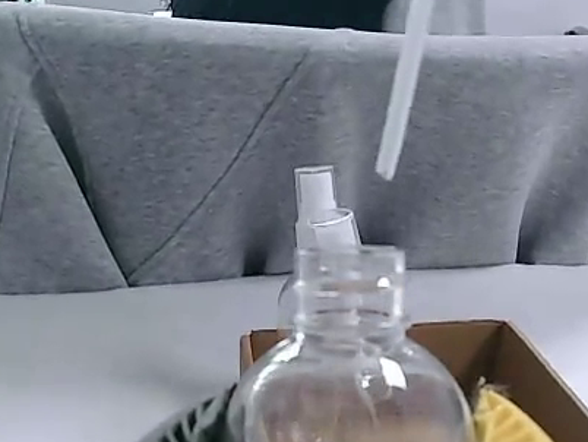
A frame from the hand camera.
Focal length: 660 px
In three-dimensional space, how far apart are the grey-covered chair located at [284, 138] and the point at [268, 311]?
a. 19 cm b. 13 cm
b
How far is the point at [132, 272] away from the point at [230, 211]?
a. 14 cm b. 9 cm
b
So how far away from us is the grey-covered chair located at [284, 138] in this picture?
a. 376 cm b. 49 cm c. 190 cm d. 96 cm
b
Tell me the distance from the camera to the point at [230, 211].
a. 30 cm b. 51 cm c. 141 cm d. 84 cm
b
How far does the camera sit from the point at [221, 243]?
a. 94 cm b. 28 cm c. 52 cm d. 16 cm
c
